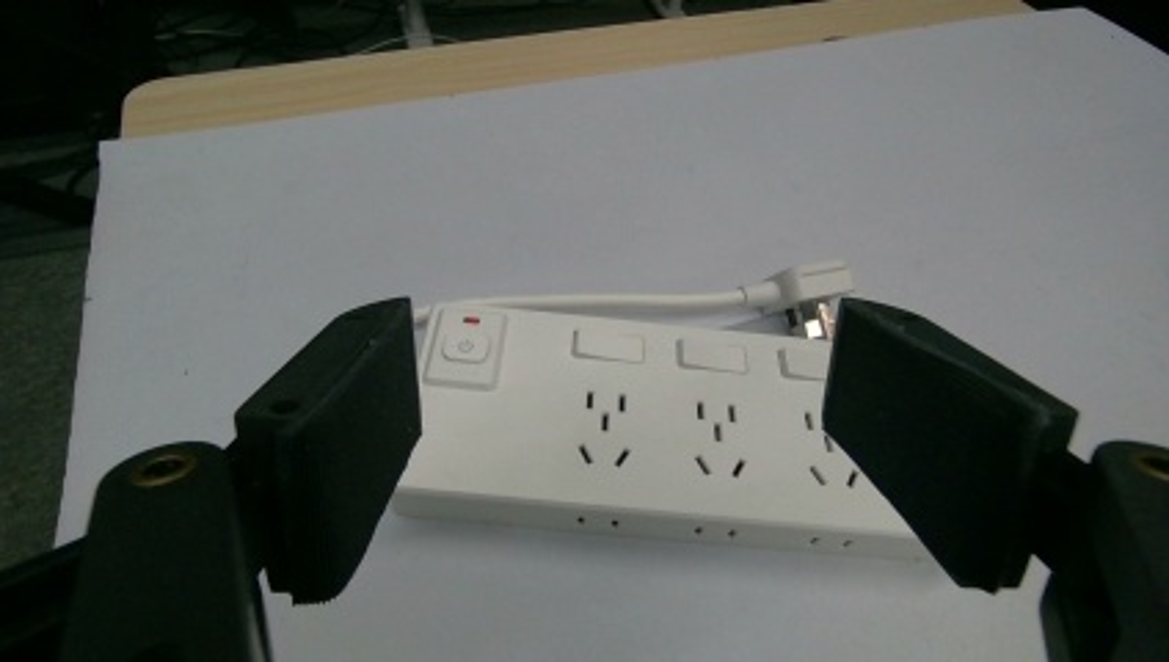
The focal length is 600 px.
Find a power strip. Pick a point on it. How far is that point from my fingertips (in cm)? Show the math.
Where the fingertips would meet: pixel (638, 342), depth: about 11.2 cm
Power strip: pixel (627, 428), depth: about 23.0 cm
Forward = object depth - fingertip depth = 23.0 - 11.2 = 11.8 cm
Right of the fingertips: about 0.6 cm
Down from the fingertips: about 3.5 cm
Total distance = sqrt(forward^2 + right^2 + down^2) = sqrt(11.8^2 + 0.6^2 + 3.5^2) = 12.3 cm
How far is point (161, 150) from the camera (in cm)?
33.8
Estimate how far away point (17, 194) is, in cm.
111.3
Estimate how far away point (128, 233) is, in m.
0.300
